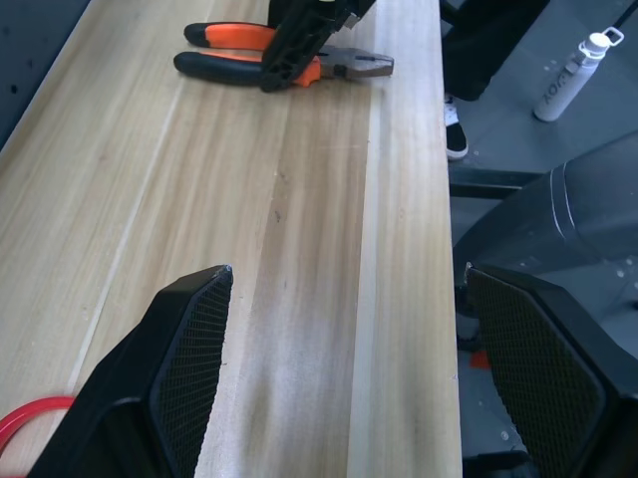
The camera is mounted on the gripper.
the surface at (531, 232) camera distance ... 41.7 centimetres
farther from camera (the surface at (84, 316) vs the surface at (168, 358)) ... The surface at (84, 316)
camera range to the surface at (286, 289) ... 22.2 centimetres
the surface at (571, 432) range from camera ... 6.3 centimetres
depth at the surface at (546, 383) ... 6.9 centimetres
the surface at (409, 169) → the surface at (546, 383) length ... 20.7 centimetres
